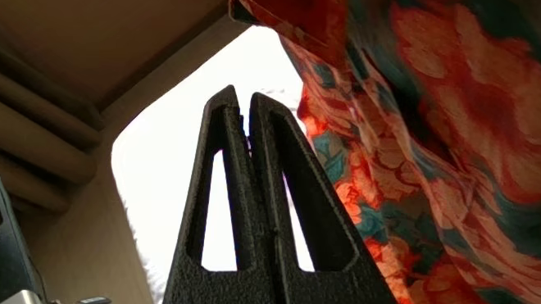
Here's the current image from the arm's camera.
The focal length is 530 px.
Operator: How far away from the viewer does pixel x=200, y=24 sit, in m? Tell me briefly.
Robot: Pixel x=200, y=24 appears at a camera distance of 1.78 m.
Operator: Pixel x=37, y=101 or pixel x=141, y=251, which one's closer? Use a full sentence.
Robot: Out of pixel x=141, y=251 and pixel x=37, y=101, closest to the camera is pixel x=141, y=251.
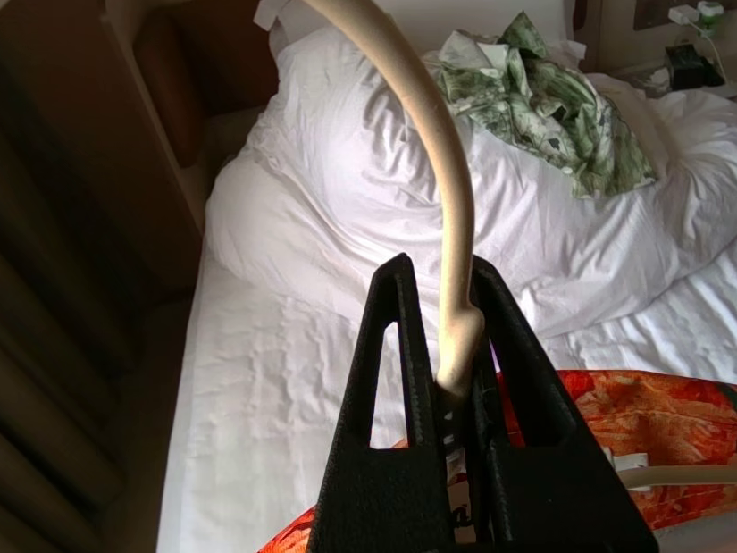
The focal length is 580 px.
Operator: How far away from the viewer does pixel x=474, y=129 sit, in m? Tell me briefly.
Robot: Pixel x=474, y=129 appears at a camera distance of 0.93 m.
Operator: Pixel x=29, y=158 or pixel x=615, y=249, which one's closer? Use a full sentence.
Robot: Out of pixel x=615, y=249 and pixel x=29, y=158, closest to the camera is pixel x=615, y=249.
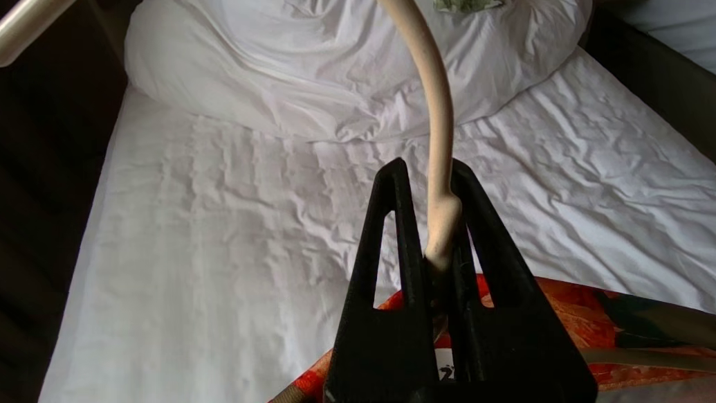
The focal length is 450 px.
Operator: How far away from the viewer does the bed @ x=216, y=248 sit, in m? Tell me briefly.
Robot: The bed @ x=216, y=248 appears at a camera distance of 0.79 m.
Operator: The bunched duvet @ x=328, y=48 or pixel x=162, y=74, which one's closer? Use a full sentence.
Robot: Out of pixel x=162, y=74 and the bunched duvet @ x=328, y=48, closest to the camera is the bunched duvet @ x=328, y=48.
